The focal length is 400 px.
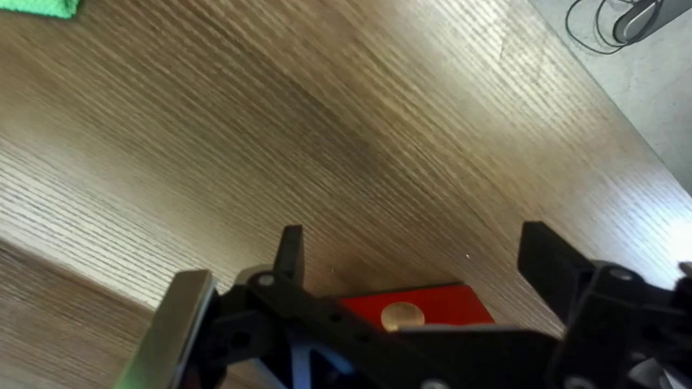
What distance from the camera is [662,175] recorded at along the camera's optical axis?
10.05 inches

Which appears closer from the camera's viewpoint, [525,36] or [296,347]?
[296,347]

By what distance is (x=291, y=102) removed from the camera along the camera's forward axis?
0.218 meters

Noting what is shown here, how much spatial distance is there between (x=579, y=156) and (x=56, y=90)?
0.297 m

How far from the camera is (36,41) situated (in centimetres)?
19.7

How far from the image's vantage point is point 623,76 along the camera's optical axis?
40.34 inches

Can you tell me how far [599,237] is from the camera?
272 millimetres

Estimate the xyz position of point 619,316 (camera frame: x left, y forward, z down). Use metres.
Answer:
(-0.062, 0.090, 0.028)

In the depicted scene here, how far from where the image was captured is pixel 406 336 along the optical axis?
9.2 cm

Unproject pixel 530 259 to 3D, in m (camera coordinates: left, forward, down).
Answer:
(-0.071, 0.154, 0.025)

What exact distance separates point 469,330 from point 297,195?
0.160m

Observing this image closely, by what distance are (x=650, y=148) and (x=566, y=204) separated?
0.193 ft

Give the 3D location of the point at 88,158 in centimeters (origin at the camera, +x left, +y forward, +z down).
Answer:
(14.3, 22.3, -2.0)

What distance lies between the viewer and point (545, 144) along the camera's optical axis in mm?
240

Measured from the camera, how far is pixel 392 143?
0.232 metres

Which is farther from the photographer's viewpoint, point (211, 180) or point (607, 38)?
point (607, 38)

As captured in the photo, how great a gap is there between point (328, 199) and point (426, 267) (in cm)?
8.5

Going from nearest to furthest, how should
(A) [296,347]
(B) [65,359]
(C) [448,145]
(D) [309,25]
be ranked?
(A) [296,347], (D) [309,25], (C) [448,145], (B) [65,359]

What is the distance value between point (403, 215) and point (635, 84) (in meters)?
1.102

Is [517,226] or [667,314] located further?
[517,226]

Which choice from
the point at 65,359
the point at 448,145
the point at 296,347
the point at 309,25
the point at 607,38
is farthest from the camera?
the point at 607,38

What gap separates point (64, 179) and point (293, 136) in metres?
0.132

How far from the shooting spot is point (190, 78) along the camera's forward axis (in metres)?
0.209
